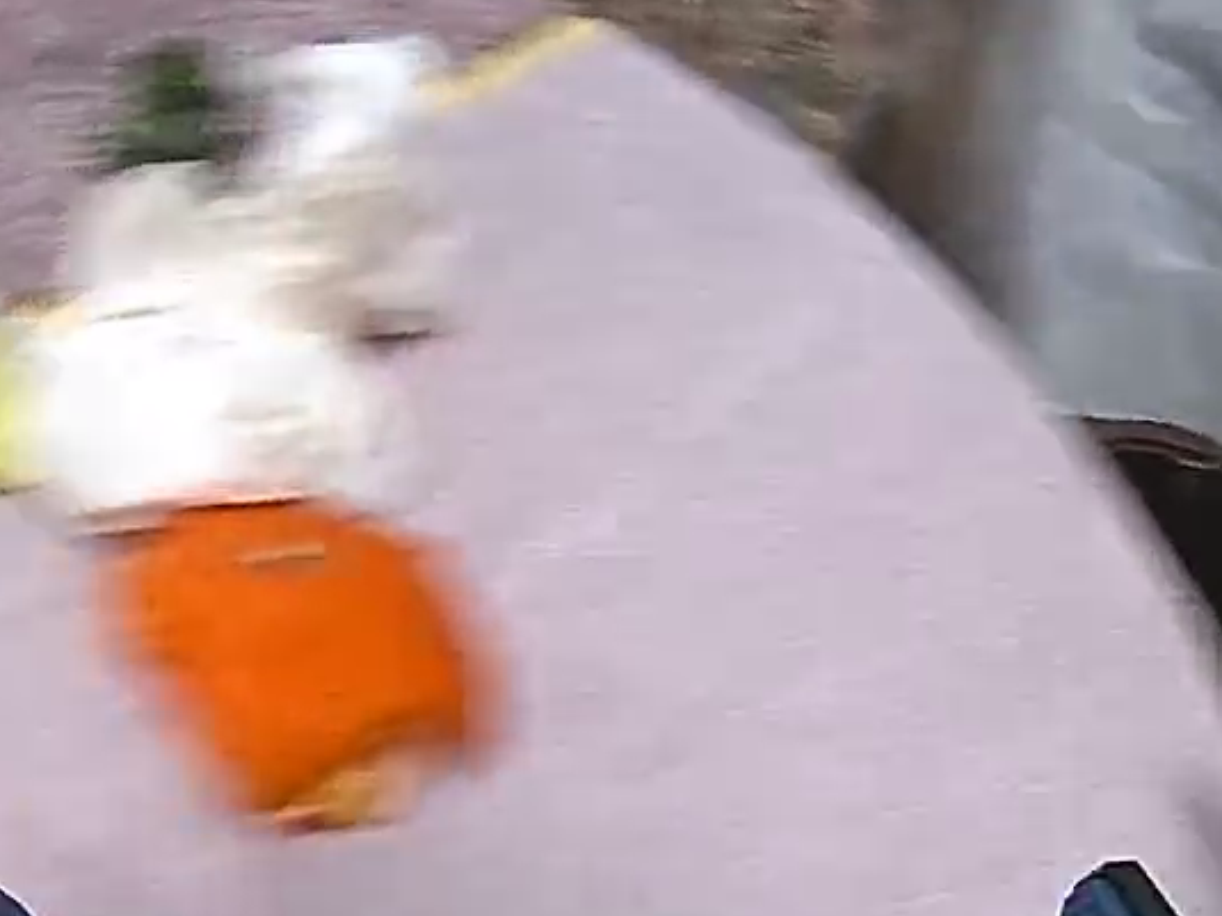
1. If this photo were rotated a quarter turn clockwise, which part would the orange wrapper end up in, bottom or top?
top
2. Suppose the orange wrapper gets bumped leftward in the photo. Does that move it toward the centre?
no
